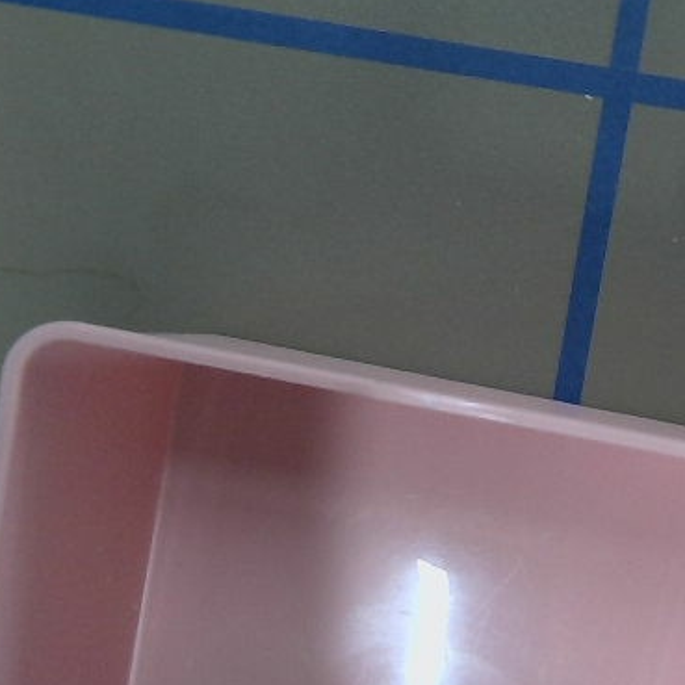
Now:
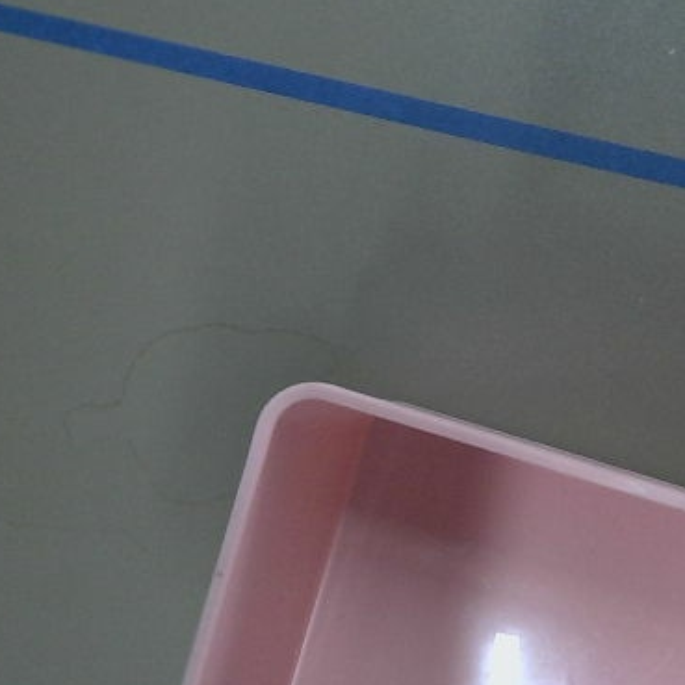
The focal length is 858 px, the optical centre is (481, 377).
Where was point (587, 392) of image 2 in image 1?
[413, 306]
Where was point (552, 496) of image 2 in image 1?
[387, 418]
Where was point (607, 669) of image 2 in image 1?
[462, 585]
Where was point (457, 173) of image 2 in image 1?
[247, 81]
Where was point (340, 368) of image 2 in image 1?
[146, 305]
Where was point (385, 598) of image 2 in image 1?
[224, 542]
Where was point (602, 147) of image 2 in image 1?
[401, 41]
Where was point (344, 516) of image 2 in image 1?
[170, 462]
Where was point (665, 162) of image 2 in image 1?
[469, 52]
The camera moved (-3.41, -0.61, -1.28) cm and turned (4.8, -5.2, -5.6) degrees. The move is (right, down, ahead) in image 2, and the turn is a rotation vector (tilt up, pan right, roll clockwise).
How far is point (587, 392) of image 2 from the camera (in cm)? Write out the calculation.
Same point in image 1: (413, 306)
Lens distortion: small
Without the rotation = (413, 306) rotated by (-4.8, 5.2, 5.6) degrees = (495, 376)
Parallax in x = 495 - 587 = -92 px
Pixels from centre = 495 - 481 = 14 px
Depth = (focal length * move right - pixels from centre * move ahead) / parallax = (858 * (-3.41) - 14 * (-1.28)) / (-92) = (-2925.78 - (-17.92)) / (-92) = -2907.86 / (-92) = 31.6 cm
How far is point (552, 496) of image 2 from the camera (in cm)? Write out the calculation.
Same point in image 1: (387, 418)
Lens distortion: small
Without the rotation = (387, 418) rotated by (-4.8, 5.2, 5.6) degrees = (458, 484)
Parallax in x = 458 - 552 = -94 px
Pixels from centre = 458 - 481 = -23 px
Depth = (focal length * move right - pixels from centre * move ahead) / parallax = (858 * (-3.41) - (-23) * (-1.28)) / (-94) = (-2925.78 - 29.44) / (-94) = -2955.22 / (-94) = 31.4 cm
